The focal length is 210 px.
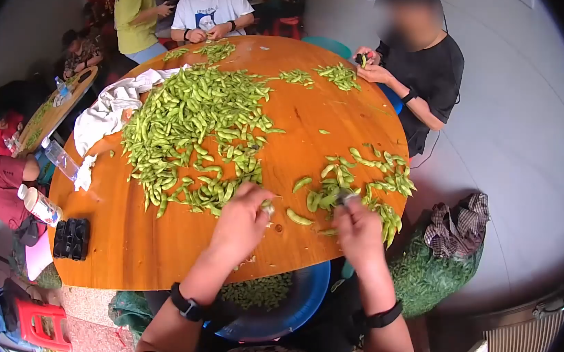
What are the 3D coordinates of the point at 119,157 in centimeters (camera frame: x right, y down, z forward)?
(-46.3, -5.5, 47.4)

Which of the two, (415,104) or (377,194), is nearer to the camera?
(377,194)

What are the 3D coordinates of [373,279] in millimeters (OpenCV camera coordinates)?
(131, 144, 253)

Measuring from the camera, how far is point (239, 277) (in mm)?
334

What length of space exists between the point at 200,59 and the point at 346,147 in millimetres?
737

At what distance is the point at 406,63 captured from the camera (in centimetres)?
63.9

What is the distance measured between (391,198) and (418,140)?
54.9cm

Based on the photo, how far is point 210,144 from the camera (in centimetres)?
49.0

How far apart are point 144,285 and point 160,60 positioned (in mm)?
1020

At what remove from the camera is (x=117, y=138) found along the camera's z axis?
0.540 m

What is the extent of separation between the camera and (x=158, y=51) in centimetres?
114.4

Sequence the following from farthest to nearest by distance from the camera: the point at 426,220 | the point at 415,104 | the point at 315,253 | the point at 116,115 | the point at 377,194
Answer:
1. the point at 426,220
2. the point at 415,104
3. the point at 116,115
4. the point at 377,194
5. the point at 315,253

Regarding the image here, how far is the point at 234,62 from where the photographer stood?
2.453 feet

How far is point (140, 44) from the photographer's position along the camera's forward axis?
0.969 m

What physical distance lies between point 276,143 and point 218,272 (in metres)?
0.326

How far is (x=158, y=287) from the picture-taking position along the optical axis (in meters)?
0.311

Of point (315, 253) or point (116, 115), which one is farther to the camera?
point (116, 115)

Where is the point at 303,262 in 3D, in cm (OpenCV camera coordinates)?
(3.9, 15.4, 35.3)

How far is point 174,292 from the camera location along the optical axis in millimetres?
254

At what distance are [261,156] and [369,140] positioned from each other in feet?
0.931

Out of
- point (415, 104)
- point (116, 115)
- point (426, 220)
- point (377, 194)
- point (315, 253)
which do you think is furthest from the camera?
point (426, 220)

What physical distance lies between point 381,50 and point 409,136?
428mm
